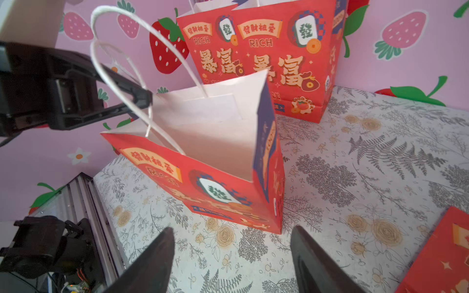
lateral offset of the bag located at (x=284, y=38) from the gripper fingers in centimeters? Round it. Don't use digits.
right: eleven centimetres
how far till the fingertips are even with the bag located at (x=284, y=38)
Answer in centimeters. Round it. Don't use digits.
thirty-three centimetres
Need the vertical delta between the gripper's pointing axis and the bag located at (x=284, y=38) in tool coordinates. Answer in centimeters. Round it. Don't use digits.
up: twelve centimetres
